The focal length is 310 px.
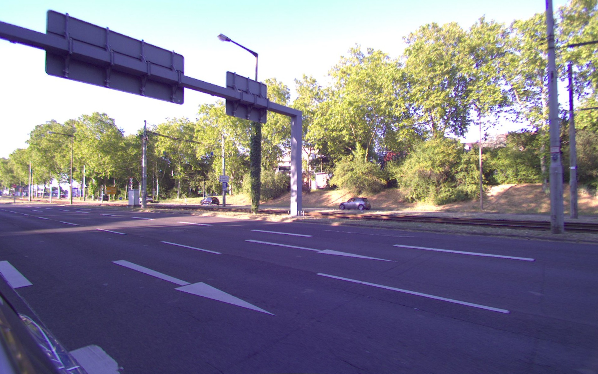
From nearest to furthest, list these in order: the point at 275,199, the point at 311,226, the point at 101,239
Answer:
the point at 101,239 → the point at 311,226 → the point at 275,199

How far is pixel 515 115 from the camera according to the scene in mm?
33390

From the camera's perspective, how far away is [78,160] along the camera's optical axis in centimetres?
7786

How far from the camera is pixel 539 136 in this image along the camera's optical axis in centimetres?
3668

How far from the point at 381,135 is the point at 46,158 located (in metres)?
83.2

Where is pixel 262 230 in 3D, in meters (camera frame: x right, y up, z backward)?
(-1.16, -1.57, -11.27)

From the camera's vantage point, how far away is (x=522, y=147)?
3484 centimetres

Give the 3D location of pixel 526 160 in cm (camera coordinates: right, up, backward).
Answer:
(2574, 275, -3448)

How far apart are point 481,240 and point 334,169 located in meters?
44.8

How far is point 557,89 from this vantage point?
980 centimetres

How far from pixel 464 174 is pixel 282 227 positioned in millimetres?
29568

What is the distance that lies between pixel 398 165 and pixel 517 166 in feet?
44.0

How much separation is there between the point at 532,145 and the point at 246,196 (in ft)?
144

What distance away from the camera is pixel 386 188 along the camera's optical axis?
4312 centimetres

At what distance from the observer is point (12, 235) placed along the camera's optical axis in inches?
413

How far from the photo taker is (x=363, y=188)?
43.7m

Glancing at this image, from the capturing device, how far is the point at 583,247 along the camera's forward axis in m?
6.98

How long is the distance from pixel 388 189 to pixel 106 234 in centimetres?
3737

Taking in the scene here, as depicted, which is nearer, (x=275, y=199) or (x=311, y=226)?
(x=311, y=226)

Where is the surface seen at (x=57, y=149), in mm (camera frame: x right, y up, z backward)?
(-60444, 9060, -79285)

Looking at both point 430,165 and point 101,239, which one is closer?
point 101,239

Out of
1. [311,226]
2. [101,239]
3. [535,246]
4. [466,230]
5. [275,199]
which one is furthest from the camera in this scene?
[275,199]

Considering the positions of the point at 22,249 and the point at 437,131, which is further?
the point at 437,131
